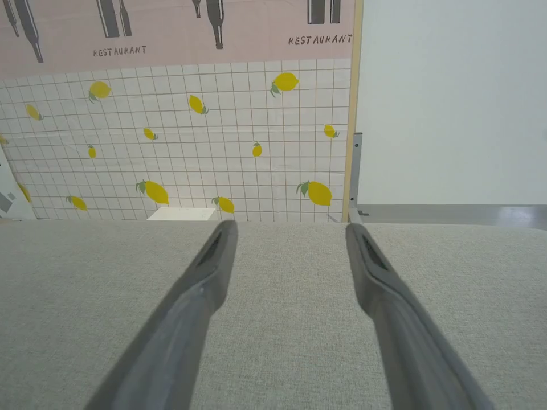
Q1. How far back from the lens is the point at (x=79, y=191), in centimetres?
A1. 108.4 centimetres

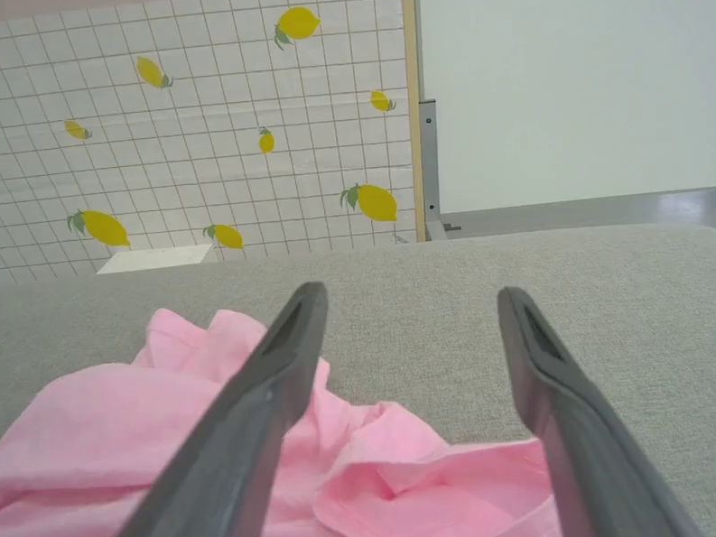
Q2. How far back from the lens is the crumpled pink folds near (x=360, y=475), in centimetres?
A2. 21.2 centimetres

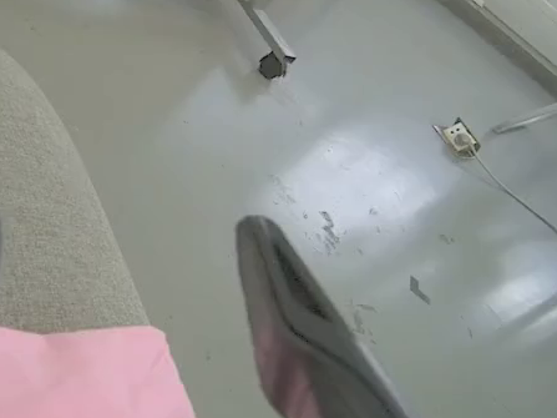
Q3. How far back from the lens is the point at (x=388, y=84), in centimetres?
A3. 186.5 centimetres

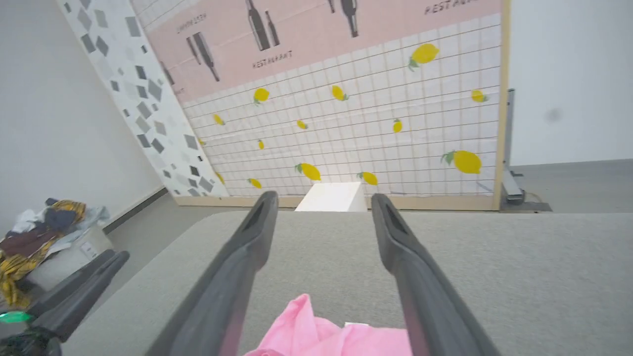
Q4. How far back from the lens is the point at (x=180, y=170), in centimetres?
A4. 143.3 centimetres

